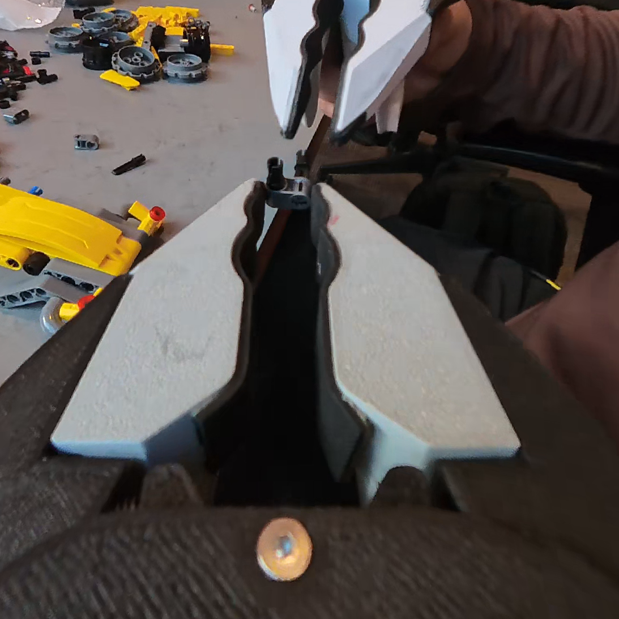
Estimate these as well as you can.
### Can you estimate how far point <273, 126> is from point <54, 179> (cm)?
about 16.3 cm

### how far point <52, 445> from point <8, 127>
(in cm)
about 31.9 cm

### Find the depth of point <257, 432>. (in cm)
about 18.5 cm

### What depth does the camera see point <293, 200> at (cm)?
about 14.2 cm

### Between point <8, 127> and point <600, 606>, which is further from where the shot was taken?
point <8, 127>

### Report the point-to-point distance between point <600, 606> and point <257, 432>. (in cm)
about 14.1 cm

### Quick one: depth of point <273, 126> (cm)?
about 33.7 cm

